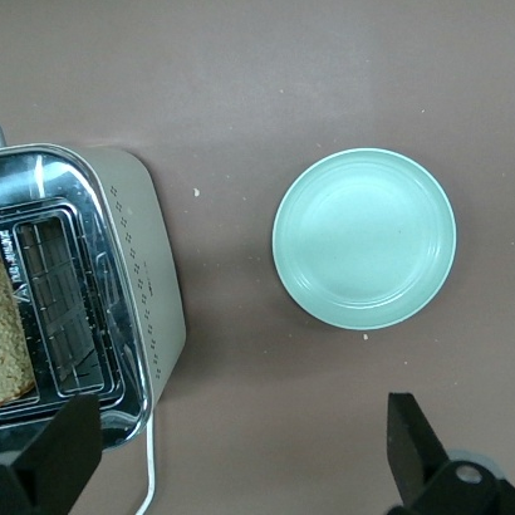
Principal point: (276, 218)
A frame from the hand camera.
Operator: x, y, z in millimeters of the toaster relative to the camera (x right, y down, z forward)?
Robot: (-153, 0, 358)
